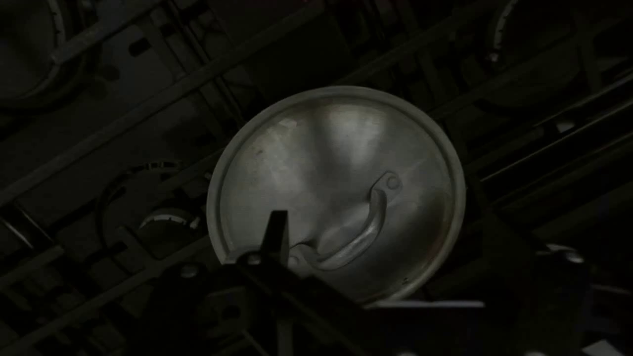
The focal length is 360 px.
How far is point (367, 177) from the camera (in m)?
0.268
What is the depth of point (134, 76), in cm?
28.5
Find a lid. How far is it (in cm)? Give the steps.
Position in the image: (341, 157)
Endpoints: (222, 154), (461, 222)
Apparent size = √((461 − 222)² + (222 − 154)²) = 248 px
Actual size ≈ 18.7 cm
Depth = focal length × actual size / apparent size = 360 × 18.7 / 248 = 27.1 cm
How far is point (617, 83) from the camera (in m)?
0.302
